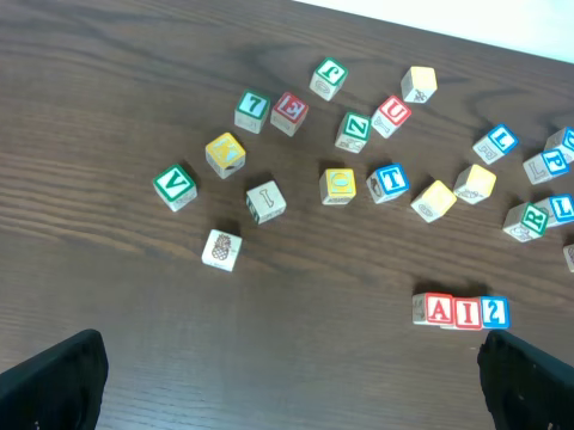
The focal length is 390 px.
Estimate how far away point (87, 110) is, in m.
0.41
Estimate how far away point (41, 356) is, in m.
0.08
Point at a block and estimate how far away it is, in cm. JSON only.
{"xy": [173, 184], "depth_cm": 37.3}
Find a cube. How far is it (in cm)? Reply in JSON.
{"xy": [391, 114], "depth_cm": 43.5}
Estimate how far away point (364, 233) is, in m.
0.42
